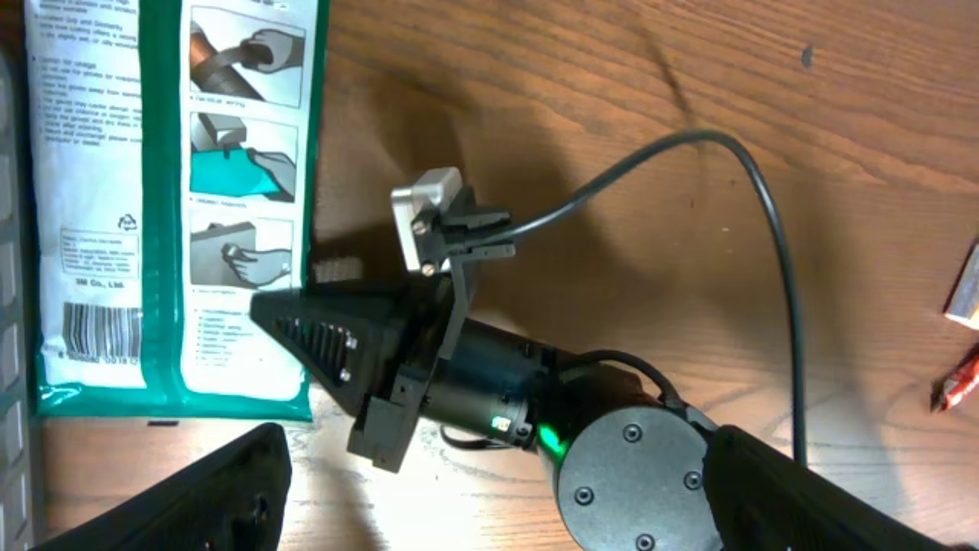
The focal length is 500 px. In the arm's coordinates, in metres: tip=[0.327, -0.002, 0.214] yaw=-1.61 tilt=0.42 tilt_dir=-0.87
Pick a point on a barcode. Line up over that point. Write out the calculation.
Barcode: pixel (103, 329)
Spot straight below the gripper: (376, 268)
Offset right in the picture ≈ -0.143 m
Offset up in the picture ≈ -0.026 m
Picture right, in the arm's axes = (cos(yaw), sin(yaw)) = (cos(-1.61), sin(-1.61)) = (-0.039, -0.999)
Picture up, in the arm's axes = (-sin(yaw), cos(yaw)) = (0.999, -0.039)
Move = offset right × picture right + offset up × picture up = -0.143 × (-0.039, -0.999) + (-0.026) × (0.999, -0.039) = (-0.020, 0.144) m
Goal = tip + move = (0.327, -0.002) + (-0.020, 0.144) = (0.307, 0.142) m
Distance to move = √((-0.020)² + 0.144²) = 0.145 m
Lined up to begin with (within 0.02 m)? 0.145 ≥ 0.02, so no
